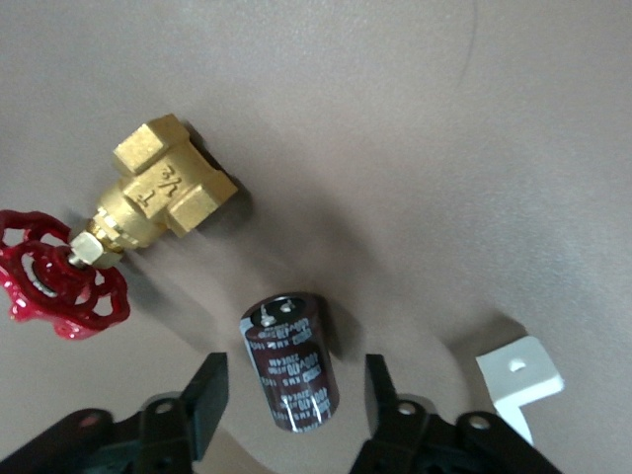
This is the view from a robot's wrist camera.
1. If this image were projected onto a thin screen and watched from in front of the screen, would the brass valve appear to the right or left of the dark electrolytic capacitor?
left
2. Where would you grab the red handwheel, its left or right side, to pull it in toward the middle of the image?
right
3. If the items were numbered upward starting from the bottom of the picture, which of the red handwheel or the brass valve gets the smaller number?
the red handwheel
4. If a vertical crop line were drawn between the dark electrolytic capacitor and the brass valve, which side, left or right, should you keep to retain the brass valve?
left
